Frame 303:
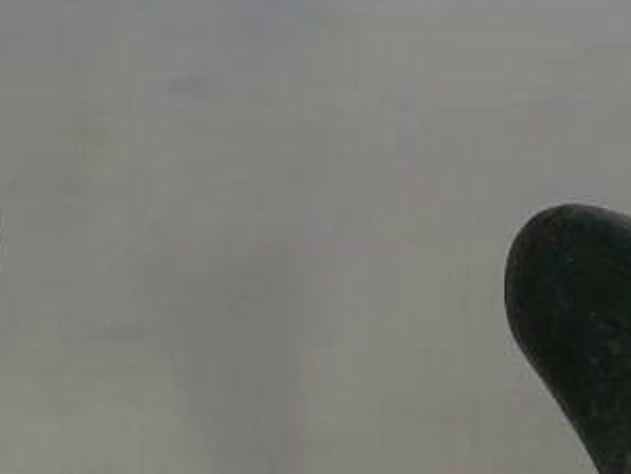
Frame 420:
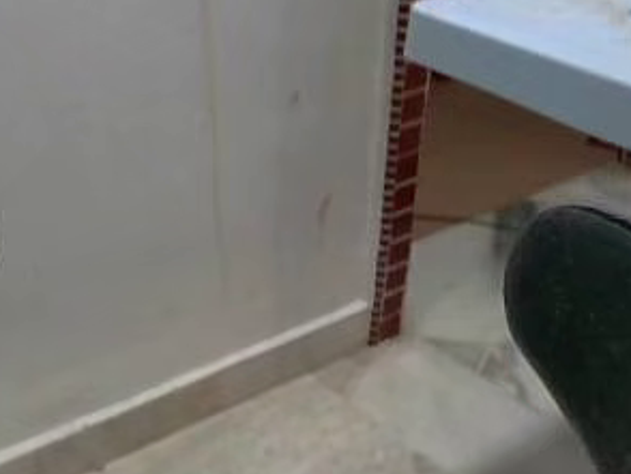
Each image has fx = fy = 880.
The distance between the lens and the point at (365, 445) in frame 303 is 82.6 cm.
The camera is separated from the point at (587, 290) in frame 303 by 9.6 cm.
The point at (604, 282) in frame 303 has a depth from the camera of 9.3 cm.
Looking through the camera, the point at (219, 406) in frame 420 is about 127.4 cm away.
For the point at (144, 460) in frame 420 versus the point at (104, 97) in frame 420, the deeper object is the point at (144, 460) in frame 420.
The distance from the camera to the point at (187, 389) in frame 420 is 122.1 cm.
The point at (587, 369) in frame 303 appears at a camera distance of 9.5 cm.
